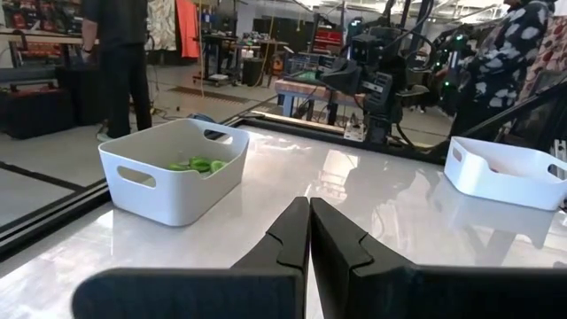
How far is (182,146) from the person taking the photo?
513mm

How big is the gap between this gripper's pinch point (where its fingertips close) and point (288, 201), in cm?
34.0

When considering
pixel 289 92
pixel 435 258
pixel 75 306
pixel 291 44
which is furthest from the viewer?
pixel 291 44

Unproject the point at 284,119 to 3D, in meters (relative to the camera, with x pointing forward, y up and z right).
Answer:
(0.865, 0.129, -0.002)

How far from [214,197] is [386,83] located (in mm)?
364

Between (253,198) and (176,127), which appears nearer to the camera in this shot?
(253,198)

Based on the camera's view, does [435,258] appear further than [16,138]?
No

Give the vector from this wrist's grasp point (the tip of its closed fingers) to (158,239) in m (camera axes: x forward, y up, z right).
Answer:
(0.220, -0.070, -0.157)

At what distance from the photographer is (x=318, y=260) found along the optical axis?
87mm

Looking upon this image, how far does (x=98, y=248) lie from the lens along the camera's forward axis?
0.304 m

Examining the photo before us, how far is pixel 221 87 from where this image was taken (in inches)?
189.72

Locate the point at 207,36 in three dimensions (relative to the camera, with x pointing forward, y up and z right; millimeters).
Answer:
(4643, 2036, -1262)

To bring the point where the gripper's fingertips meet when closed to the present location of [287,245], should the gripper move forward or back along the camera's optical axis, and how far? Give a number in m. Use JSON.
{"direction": "back", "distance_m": 0.042}

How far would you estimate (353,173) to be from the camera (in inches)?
22.97

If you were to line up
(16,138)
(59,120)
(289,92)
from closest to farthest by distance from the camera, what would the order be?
(289,92) → (16,138) → (59,120)

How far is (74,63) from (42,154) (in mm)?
1192

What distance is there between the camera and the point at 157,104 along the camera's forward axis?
12.573 feet

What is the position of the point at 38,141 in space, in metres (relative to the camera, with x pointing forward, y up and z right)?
(2.498, 0.182, -2.173)

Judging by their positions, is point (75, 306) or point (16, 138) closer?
point (75, 306)

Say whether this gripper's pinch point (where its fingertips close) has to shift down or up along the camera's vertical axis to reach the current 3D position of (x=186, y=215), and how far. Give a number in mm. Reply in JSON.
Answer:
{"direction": "down", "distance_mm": 47}

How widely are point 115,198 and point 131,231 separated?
0.060m

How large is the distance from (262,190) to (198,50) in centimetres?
485.2

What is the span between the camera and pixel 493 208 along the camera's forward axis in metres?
0.512

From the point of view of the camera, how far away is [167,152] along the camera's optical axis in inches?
19.14

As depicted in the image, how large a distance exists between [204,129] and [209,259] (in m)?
0.263

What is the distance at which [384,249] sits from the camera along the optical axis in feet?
0.215

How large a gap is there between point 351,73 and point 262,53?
4.333 meters
